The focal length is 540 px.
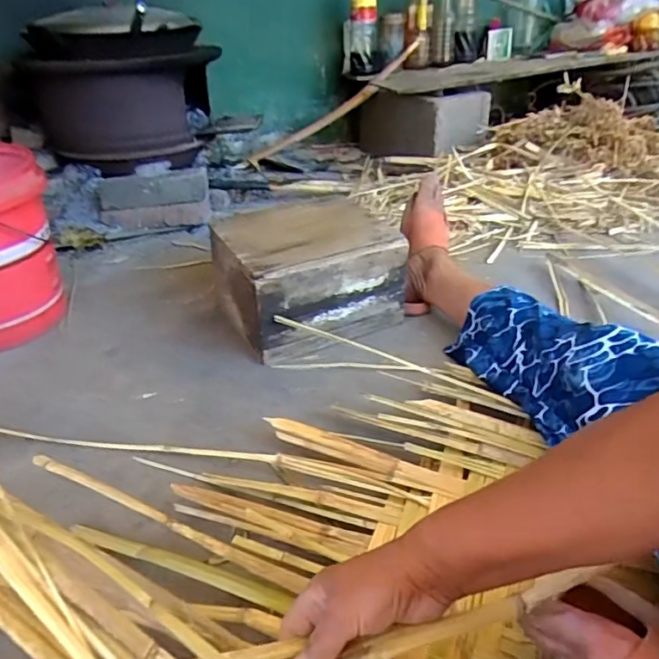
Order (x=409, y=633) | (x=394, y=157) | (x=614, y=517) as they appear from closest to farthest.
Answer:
(x=614, y=517) < (x=409, y=633) < (x=394, y=157)

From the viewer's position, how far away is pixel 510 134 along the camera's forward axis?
1482mm

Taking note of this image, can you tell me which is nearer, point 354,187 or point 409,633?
point 409,633

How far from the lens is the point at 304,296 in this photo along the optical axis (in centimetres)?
79.9

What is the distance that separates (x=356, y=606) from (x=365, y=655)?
0.156 feet

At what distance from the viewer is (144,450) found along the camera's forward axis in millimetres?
676

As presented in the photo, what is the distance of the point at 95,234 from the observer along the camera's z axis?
1.233 metres

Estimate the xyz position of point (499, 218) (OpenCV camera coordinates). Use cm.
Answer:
(39.1, -25.4, 126.6)

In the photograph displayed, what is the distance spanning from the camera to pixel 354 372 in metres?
0.803

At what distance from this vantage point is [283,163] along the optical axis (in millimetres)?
1747

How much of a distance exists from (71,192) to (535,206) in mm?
1113

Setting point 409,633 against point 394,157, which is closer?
point 409,633

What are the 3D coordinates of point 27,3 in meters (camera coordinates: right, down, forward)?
(-0.730, -0.788, 1.307)

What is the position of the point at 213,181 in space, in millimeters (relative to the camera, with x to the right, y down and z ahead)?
(-307, -392, 1437)

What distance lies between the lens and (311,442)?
2.141 ft

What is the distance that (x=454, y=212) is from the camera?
1.261 metres

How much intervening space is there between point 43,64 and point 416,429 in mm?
1169

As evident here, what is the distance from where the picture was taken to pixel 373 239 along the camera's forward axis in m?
0.839

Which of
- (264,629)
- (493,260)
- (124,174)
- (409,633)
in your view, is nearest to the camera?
(409,633)

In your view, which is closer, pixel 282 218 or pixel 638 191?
pixel 282 218

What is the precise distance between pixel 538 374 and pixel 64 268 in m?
0.980

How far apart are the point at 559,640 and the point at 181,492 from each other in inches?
15.10

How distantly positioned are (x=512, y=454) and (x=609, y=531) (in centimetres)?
31.1
